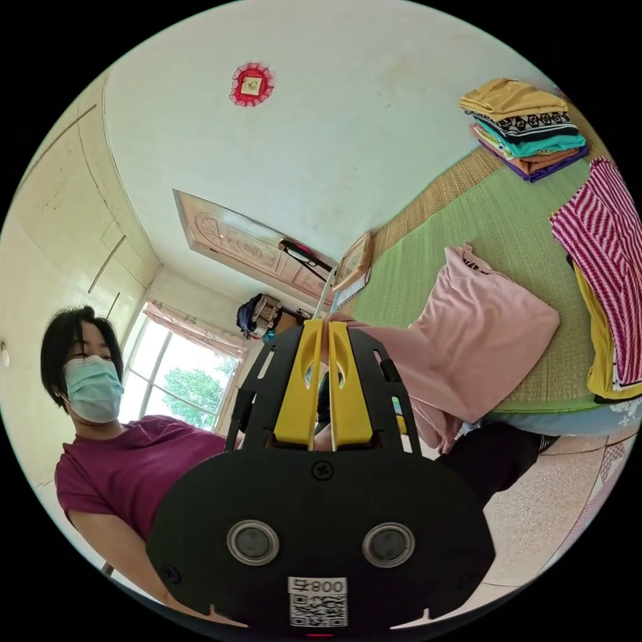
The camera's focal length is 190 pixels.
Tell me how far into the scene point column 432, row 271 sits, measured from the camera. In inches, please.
20.3
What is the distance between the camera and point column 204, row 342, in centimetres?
245.2
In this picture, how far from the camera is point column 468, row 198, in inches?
16.5
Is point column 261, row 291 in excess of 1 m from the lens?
Yes.
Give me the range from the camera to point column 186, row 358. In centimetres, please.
253.7
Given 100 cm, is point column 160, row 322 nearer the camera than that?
No.
